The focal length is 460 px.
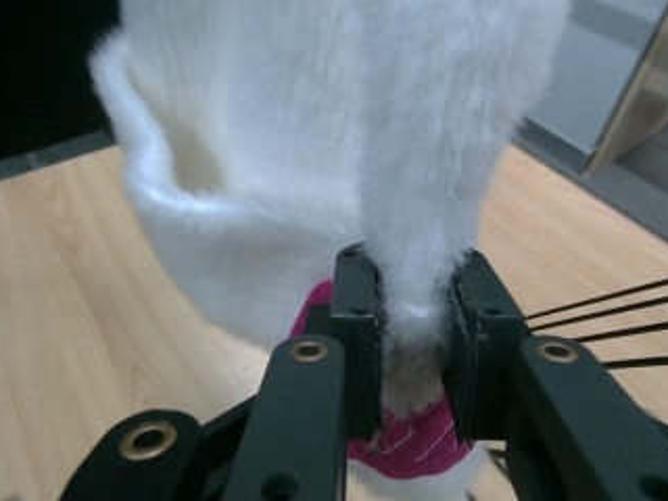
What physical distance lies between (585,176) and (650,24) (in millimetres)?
473

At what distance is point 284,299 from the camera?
16.4cm

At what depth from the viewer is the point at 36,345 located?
0.363 m

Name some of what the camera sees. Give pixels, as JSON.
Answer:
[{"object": "hat", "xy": [345, 126]}]

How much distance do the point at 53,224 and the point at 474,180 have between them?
1.539 feet

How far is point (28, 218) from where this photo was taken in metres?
0.459

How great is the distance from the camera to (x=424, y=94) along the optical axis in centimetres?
7.9

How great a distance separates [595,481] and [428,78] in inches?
2.52

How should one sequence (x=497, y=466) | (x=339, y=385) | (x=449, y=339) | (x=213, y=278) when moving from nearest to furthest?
1. (x=339, y=385)
2. (x=449, y=339)
3. (x=213, y=278)
4. (x=497, y=466)

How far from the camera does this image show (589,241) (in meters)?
0.434

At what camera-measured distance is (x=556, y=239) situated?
0.435 metres

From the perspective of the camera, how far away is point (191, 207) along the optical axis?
154 mm

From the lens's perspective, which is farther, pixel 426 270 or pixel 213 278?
pixel 213 278

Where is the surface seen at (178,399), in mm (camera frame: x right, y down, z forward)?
(-109, 106, 330)

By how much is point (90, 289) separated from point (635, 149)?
5.780 feet

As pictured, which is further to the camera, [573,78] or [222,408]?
[573,78]

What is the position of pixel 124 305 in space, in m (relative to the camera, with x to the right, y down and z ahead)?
(-0.171, 0.045, 0.385)

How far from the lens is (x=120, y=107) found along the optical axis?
6.60 inches
